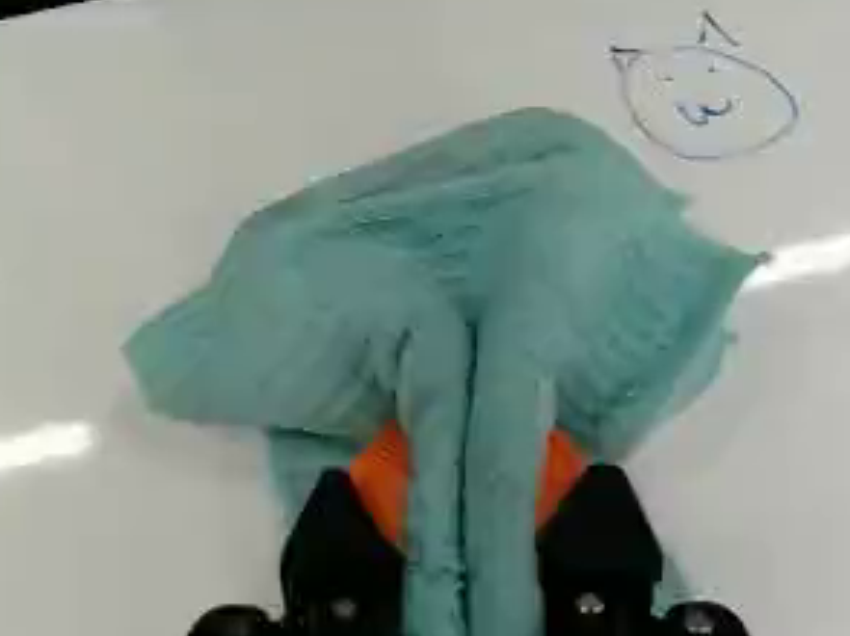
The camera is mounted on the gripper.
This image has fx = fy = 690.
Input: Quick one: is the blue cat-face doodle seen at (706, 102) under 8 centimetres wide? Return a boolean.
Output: true
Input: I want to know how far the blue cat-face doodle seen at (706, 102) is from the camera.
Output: The depth is 26.0 centimetres.
